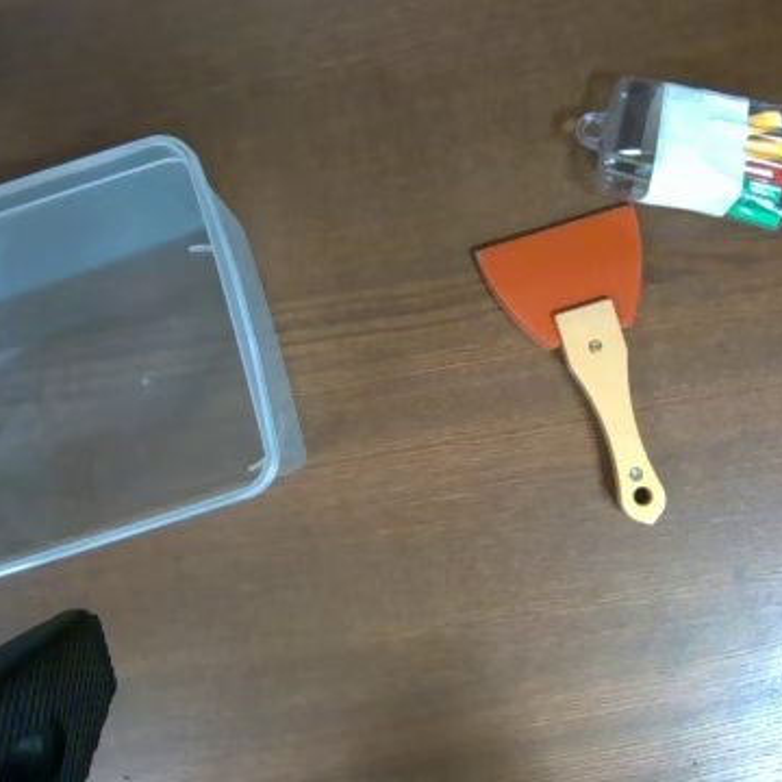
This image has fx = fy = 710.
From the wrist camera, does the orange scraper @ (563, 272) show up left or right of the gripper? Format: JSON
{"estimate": "right"}
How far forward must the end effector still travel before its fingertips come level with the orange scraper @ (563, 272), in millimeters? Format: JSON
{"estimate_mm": 339}
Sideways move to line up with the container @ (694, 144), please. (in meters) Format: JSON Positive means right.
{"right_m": 0.141}
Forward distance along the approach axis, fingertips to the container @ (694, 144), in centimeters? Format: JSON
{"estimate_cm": 34.6}
